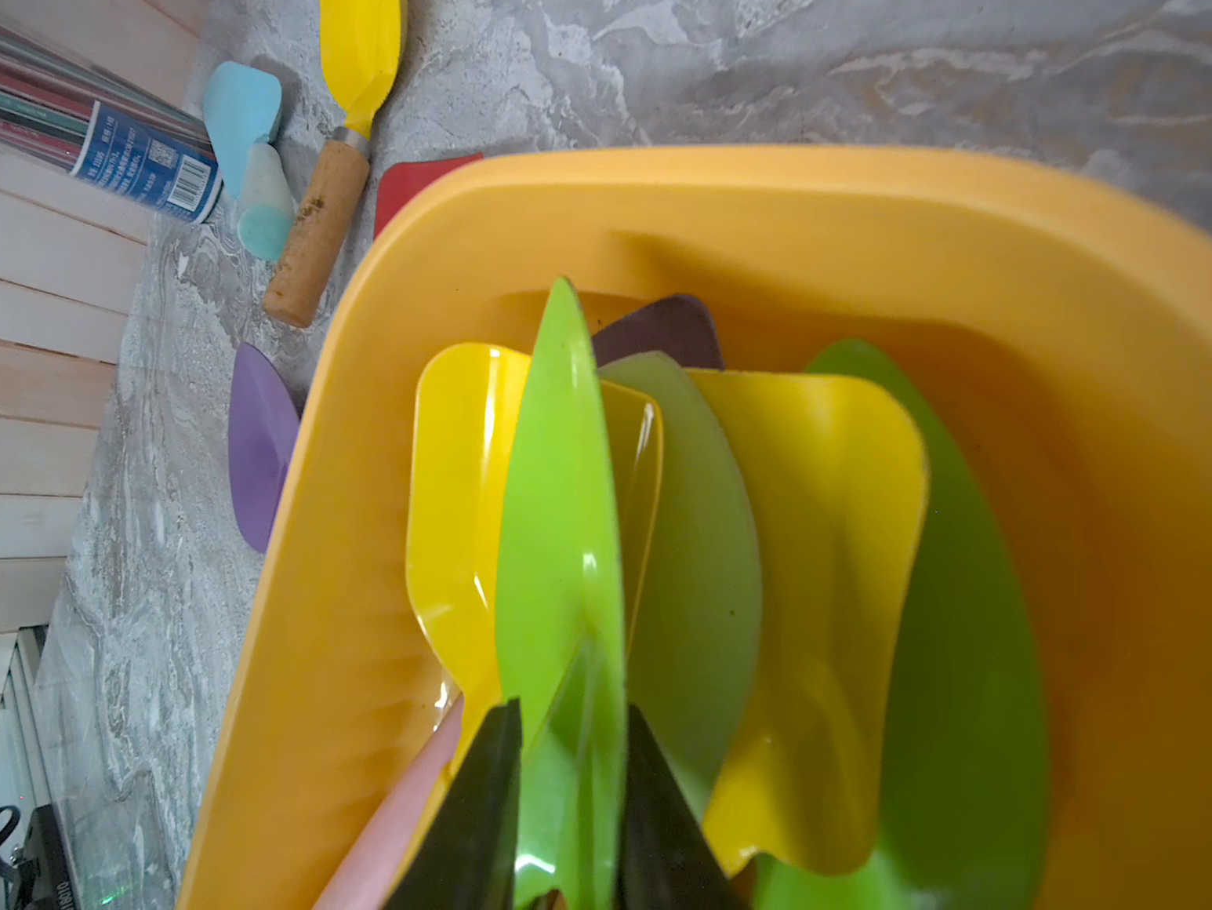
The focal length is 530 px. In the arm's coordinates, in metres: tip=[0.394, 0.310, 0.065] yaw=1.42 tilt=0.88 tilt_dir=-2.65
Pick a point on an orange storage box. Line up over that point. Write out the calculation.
Orange storage box: pixel (1138, 388)
Spot straight below the gripper: (686, 679)
Offset right in the image ≈ 0.078 m
Offset up in the image ≈ 0.046 m
Image right, in the arm's axes = (cos(yaw), sin(yaw)) = (cos(1.42), sin(1.42)) = (0.150, 0.989)
Image up, in the arm's axes = (-sin(yaw), cos(yaw)) = (-0.989, 0.150)
Move = offset right × image right + offset up × image up = 0.078 × (0.150, 0.989) + 0.046 × (-0.989, 0.150) = (-0.034, 0.084) m
Goal = tip + move = (0.394, 0.310) + (-0.034, 0.084) = (0.360, 0.394) m
Length of the move = √((-0.034)² + 0.084²) = 0.091 m
Lined up already (within 0.02 m)? 0.091 ≥ 0.02, so no
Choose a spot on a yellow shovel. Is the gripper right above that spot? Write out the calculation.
Yellow shovel: pixel (343, 179)
Spot straight below the gripper: (686, 679)
Offset right in the image ≈ -0.149 m
Offset up in the image ≈ 0.184 m
Image right, in the arm's axes = (cos(yaw), sin(yaw)) = (cos(1.42), sin(1.42)) = (0.150, 0.989)
Image up, in the arm's axes = (-sin(yaw), cos(yaw)) = (-0.989, 0.150)
Move = offset right × image right + offset up × image up = -0.149 × (0.150, 0.989) + 0.184 × (-0.989, 0.150) = (-0.204, -0.120) m
Goal = tip + move = (0.394, 0.310) + (-0.204, -0.120) = (0.190, 0.190) m
Length of the move = √((-0.204)² + (-0.120)²) = 0.237 m
Lined up (within 0.02 m)? 0.237 ≥ 0.02, so no
